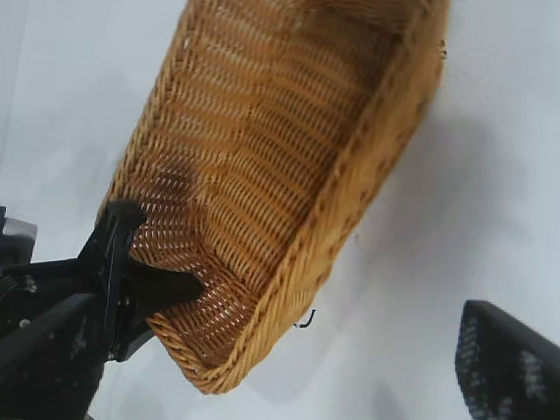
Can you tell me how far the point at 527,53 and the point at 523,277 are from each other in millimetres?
126

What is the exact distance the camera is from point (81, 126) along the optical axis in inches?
22.36

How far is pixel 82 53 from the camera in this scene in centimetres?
57.6

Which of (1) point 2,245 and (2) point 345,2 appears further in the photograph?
(1) point 2,245

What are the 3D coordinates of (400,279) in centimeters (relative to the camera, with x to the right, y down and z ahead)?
(7.8, 4.5, 31.9)

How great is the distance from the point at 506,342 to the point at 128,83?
49.1 cm

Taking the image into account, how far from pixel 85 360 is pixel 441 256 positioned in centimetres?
23.9

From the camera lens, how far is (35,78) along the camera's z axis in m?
0.641

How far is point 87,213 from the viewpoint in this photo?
55.0cm

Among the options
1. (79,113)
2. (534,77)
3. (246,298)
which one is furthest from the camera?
(79,113)

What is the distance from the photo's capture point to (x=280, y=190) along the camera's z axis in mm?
381

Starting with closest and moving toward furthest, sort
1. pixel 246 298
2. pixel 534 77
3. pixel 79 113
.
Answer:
pixel 534 77, pixel 246 298, pixel 79 113

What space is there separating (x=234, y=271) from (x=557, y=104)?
0.837 ft

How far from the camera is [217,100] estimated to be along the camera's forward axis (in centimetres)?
38.1

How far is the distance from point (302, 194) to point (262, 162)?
4.9 cm

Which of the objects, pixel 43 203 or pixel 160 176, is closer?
pixel 160 176

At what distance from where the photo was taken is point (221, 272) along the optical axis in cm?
40.3

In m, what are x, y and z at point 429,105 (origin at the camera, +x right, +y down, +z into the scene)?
(0.093, -0.065, 0.309)

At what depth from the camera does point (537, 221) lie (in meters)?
0.272

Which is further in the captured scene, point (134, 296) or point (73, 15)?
point (73, 15)

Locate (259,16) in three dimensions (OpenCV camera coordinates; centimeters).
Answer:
(-1.5, -14.6, 37.2)

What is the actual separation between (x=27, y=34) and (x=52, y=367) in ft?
2.276

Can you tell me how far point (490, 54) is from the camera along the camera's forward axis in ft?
0.959
